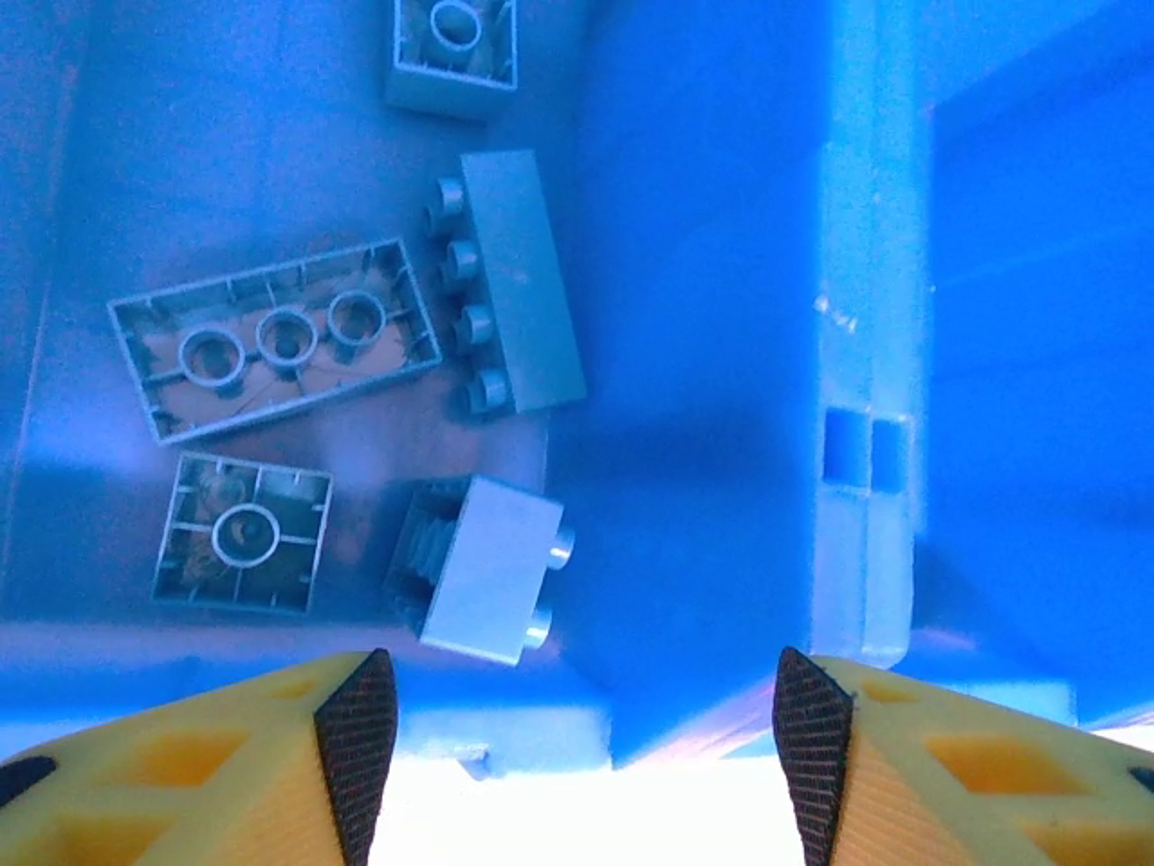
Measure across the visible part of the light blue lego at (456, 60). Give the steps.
Actual span ≈ 3.2 cm
Opposite edges: (390, 60), (516, 60)
Apparent span = 516 - 390 = 126 px
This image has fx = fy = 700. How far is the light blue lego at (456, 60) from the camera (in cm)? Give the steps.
Depth = focal length · actual span / apparent span = 700 · 3.2 / 126 = 17.8 cm
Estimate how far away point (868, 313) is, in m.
0.108
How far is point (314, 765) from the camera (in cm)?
7.1
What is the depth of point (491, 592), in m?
0.130
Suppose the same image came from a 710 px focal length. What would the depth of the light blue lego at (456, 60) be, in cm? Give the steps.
Depth = focal length · actual span / apparent span = 710 · 3.2 / 126 = 18.0 cm
